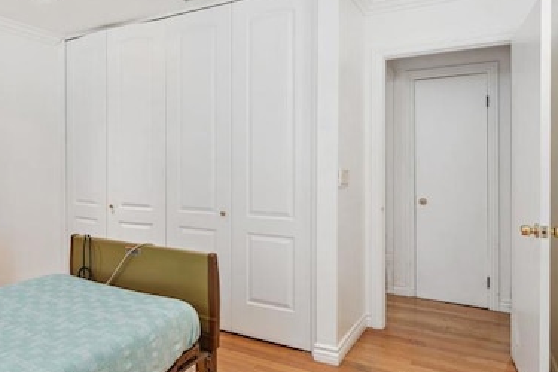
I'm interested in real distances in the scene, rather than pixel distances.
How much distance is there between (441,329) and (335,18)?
2.47 meters

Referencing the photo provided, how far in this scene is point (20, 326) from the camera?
4.65 feet

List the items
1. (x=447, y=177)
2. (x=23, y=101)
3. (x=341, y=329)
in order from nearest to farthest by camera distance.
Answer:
(x=341, y=329) < (x=23, y=101) < (x=447, y=177)

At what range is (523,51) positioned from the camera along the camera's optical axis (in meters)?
2.81

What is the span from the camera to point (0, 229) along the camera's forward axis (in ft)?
11.4

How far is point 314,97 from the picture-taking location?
9.87 ft

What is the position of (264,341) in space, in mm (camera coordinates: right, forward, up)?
(-121, 3176, -1146)

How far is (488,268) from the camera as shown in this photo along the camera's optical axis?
167 inches

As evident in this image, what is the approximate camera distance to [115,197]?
374 cm

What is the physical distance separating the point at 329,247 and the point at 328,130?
763mm

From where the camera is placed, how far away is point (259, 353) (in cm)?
297

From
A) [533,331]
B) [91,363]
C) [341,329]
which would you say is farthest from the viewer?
[341,329]

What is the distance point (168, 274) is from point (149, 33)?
2401 mm

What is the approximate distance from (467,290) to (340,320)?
189 cm

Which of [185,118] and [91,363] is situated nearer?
[91,363]

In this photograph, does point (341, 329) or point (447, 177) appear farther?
point (447, 177)

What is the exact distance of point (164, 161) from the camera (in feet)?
11.5

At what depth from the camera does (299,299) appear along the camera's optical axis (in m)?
3.06

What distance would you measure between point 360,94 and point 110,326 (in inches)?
104

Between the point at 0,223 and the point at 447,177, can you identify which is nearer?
the point at 0,223

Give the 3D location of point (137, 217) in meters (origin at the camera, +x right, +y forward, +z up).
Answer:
(-1.24, 3.64, -0.28)

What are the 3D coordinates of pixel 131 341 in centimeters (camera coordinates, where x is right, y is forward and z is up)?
(-51, 143, -54)

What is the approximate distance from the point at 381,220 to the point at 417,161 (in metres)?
1.15
